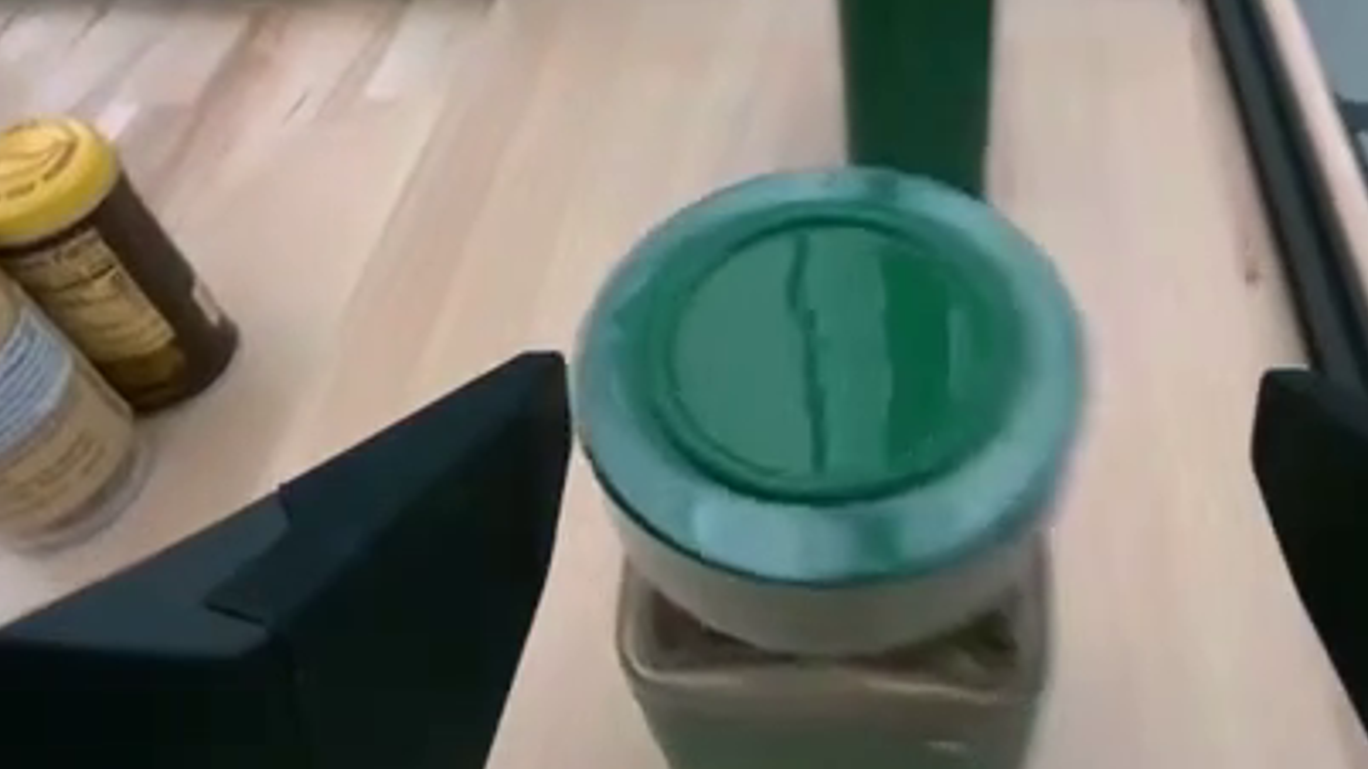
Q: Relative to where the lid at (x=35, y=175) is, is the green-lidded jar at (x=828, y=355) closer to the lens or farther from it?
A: Closer
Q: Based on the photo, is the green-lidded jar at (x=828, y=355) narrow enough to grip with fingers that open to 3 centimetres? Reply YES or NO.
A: NO
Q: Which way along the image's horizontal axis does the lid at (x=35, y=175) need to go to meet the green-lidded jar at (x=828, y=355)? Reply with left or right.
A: Right
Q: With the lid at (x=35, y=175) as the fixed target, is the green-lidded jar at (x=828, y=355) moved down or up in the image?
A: Up
